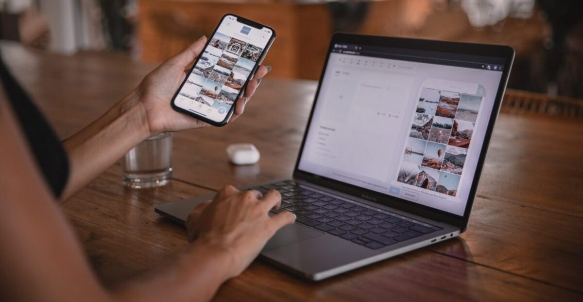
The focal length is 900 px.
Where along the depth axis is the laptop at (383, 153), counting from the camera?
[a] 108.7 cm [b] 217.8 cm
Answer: [a]
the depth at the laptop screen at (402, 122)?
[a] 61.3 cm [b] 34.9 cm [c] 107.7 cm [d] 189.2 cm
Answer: [c]
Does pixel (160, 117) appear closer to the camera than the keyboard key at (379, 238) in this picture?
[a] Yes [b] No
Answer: [b]
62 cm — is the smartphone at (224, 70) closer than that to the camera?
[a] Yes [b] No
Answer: [b]
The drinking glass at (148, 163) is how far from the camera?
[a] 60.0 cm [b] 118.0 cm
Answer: [b]
